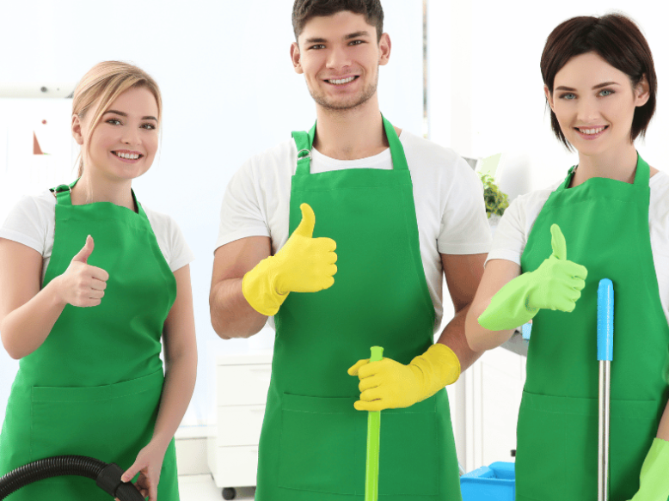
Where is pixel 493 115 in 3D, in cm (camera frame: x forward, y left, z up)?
(339, -84, 72)

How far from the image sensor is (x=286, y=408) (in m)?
1.33

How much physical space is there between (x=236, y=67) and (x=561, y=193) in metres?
3.18

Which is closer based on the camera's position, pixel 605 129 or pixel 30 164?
pixel 605 129

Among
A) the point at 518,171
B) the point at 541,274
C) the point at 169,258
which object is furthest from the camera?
the point at 518,171

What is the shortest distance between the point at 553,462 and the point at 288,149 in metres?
0.84

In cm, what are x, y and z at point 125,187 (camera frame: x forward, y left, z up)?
(155, 50, 15)

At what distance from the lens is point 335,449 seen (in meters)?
1.29

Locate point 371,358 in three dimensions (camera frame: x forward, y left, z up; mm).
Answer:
(1182, -69, -201)

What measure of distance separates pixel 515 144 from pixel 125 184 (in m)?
2.07

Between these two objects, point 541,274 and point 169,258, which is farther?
point 169,258

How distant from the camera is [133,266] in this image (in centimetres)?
146

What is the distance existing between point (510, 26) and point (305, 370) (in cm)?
245

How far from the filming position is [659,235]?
113cm

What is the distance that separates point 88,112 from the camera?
1.49m

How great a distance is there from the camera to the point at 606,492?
3.48ft

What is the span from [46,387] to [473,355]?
3.02ft

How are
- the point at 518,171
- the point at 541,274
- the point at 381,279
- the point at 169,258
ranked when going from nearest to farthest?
the point at 541,274 → the point at 381,279 → the point at 169,258 → the point at 518,171

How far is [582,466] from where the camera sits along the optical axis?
3.67 ft

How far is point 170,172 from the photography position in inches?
155

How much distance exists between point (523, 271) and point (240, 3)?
3367 millimetres

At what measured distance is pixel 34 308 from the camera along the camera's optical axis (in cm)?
128

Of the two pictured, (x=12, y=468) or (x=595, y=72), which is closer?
(x=595, y=72)
